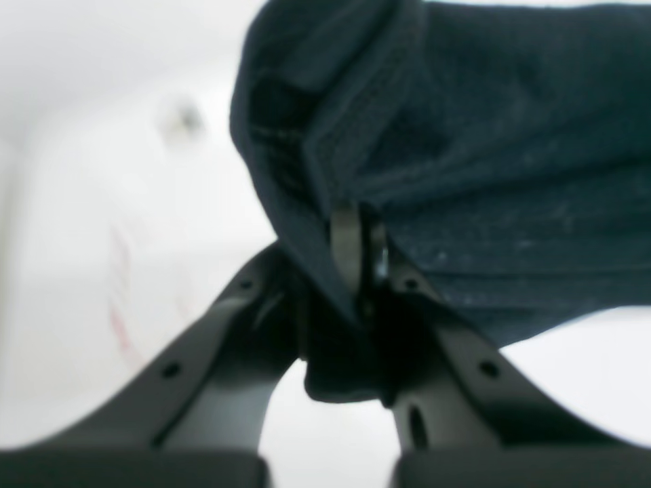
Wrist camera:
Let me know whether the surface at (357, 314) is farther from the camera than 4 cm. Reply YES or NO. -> YES
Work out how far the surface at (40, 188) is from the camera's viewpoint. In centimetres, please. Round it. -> 51 cm
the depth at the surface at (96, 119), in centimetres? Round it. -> 53 cm
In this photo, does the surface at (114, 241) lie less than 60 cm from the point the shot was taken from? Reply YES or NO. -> YES
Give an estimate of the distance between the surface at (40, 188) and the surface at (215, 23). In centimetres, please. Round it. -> 32 cm
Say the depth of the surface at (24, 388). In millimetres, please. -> 389 mm
